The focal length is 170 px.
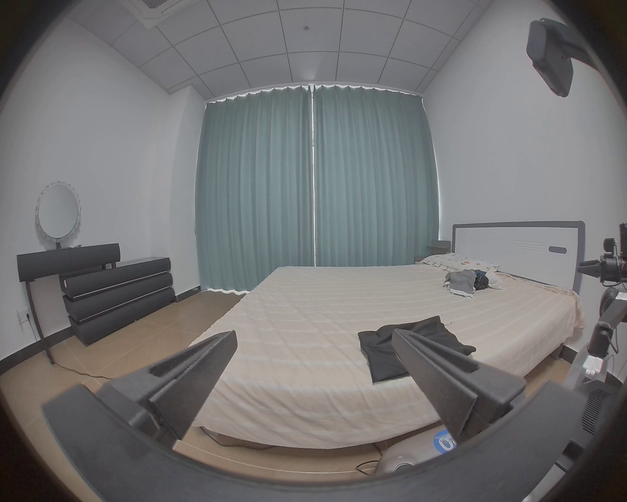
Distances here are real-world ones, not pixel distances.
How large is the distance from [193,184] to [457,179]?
10.892ft

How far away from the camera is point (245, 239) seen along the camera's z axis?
204.7cm

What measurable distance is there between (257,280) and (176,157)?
6.138 feet

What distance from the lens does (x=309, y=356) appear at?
418 millimetres

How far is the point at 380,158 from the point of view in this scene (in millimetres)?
1888

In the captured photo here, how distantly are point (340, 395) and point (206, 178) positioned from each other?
8.527 ft

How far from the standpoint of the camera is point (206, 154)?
1.932 metres

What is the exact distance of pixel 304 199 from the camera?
6.481 ft

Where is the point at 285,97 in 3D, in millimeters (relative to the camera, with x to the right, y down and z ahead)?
(-383, -2114, 1818)

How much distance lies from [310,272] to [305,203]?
0.917 meters

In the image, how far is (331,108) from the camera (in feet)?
6.003

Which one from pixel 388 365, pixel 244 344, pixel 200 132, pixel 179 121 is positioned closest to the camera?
pixel 388 365

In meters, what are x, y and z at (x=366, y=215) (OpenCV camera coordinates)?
(0.647, -0.438, 1.976)

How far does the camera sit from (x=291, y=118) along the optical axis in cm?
185.8

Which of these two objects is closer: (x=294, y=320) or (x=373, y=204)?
(x=294, y=320)

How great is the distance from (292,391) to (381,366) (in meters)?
0.219

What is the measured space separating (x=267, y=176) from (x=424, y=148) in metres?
2.160

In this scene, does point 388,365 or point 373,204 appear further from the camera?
point 373,204

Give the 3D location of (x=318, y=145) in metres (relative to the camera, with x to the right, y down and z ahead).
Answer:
(0.072, -1.307, 1.894)

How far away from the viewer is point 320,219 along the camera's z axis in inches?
78.71

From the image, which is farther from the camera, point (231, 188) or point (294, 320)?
point (231, 188)

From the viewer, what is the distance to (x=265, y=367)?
1.216 ft

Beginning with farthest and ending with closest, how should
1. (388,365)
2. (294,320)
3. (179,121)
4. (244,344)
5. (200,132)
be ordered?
(200,132) → (179,121) → (294,320) → (244,344) → (388,365)
